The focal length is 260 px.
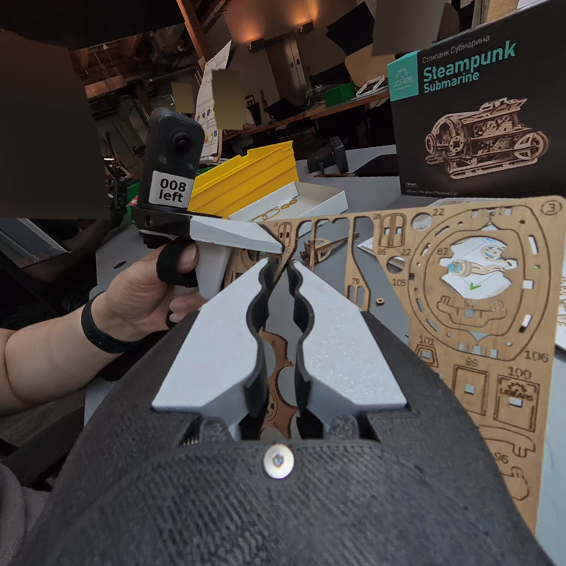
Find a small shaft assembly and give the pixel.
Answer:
(321,249)

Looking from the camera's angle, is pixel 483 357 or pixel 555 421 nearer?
pixel 483 357

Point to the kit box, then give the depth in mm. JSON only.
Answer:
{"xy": [486, 117], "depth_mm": 268}

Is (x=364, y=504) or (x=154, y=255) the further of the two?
(x=154, y=255)

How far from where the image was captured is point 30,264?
63.1 cm

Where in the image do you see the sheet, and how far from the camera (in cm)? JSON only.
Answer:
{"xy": [473, 367], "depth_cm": 9.3}

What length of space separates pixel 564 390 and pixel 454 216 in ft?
0.461

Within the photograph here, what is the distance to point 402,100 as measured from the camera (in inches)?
12.76

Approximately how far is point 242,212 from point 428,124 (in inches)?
13.97

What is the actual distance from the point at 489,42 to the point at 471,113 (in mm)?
58

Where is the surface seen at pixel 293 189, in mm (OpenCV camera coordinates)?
(22, -208, 571)

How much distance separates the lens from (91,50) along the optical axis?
4.974m

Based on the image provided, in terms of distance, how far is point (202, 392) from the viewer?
6.7cm

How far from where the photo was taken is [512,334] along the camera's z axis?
8.7 centimetres

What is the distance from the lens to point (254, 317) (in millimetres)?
99

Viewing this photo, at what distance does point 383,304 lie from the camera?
0.815ft

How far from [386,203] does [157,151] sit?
1.089 ft

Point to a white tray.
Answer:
(328, 199)

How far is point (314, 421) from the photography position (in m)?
0.176

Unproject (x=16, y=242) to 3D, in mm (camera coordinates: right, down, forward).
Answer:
(-602, -91, 579)

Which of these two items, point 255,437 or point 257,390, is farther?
point 255,437
